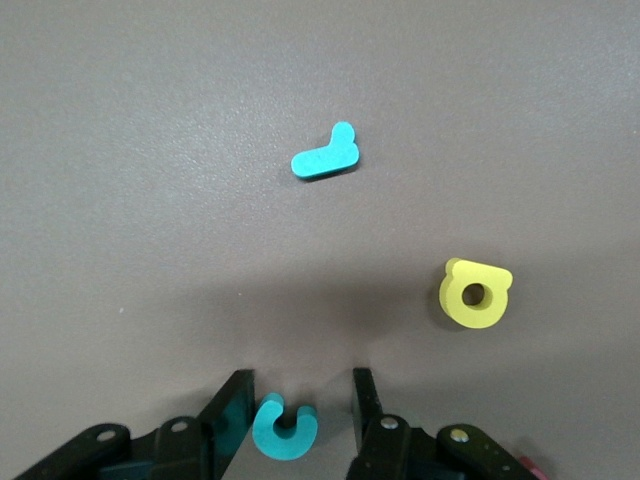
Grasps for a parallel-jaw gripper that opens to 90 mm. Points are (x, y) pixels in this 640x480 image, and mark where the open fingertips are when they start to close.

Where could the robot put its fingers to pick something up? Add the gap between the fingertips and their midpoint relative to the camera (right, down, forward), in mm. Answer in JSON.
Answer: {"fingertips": [[225, 419], [342, 433]], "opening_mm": 46, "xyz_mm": [-15, 72, 151]}

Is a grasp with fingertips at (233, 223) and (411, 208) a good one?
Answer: No

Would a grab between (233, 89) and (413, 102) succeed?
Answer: No

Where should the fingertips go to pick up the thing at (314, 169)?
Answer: [[297, 120], [358, 198]]

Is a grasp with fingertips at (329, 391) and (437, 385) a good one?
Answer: No

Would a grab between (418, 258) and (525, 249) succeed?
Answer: No

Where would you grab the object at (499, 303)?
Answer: [[415, 281], [528, 303]]

